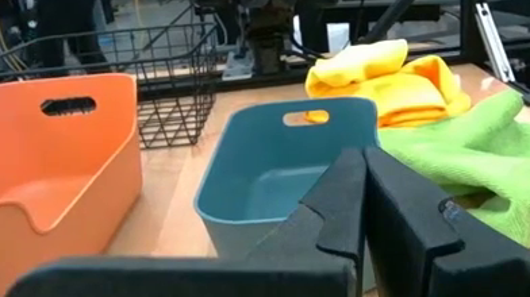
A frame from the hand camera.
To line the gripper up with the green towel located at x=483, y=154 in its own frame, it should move 5.4 in right and 5.2 in down.
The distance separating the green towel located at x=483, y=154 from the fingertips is 12.9 in.
